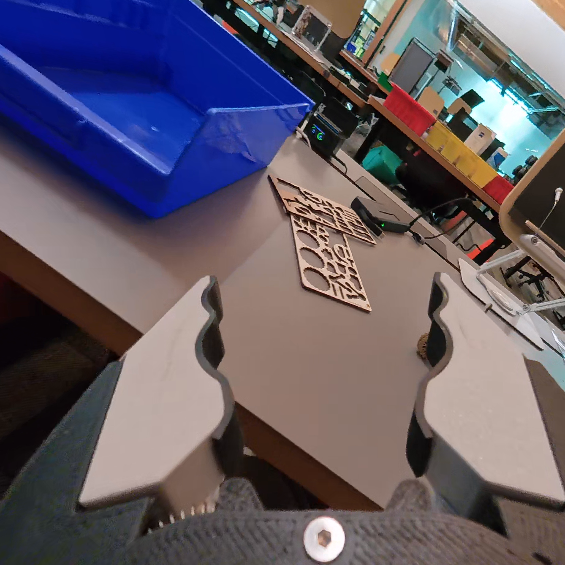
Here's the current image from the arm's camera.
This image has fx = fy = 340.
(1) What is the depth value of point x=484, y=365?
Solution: 0.079 meters.
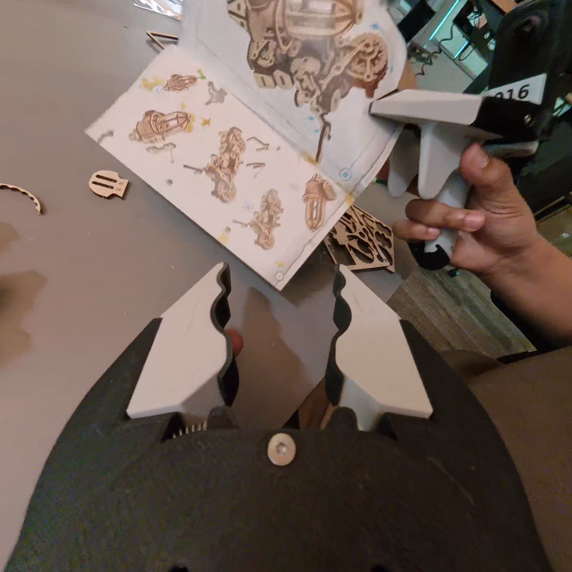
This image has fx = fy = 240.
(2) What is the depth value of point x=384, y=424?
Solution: 0.063 meters.
